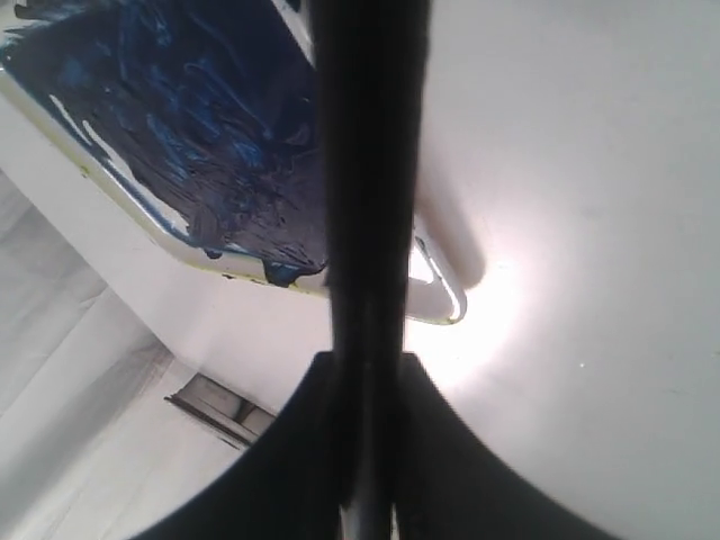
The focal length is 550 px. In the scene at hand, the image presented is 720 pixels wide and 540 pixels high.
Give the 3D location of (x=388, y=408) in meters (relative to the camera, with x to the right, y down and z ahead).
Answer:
(0.005, 0.026, 0.087)

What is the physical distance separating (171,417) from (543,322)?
3.579ft

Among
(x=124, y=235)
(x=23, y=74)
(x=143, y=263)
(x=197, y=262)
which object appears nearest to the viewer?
(x=23, y=74)

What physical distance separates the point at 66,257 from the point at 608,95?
0.742 meters

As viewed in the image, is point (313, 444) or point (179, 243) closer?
point (313, 444)

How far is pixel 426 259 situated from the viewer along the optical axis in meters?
0.219

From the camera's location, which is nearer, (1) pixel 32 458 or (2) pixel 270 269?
(2) pixel 270 269

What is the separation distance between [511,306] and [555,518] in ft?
0.591

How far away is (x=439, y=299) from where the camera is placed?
24.6 cm

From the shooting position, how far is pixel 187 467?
4.360 ft

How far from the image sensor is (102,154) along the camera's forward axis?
1.121 ft

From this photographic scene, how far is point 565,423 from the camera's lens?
0.301 meters

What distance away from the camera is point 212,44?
0.197m

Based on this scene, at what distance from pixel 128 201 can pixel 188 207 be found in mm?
66

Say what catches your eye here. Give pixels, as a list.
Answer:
- brush (371, 169)

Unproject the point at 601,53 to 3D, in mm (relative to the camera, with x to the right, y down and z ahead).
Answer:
(55, -44, 128)

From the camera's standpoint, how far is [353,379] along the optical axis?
9.5 cm

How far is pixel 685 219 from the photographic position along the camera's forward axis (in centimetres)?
15.2
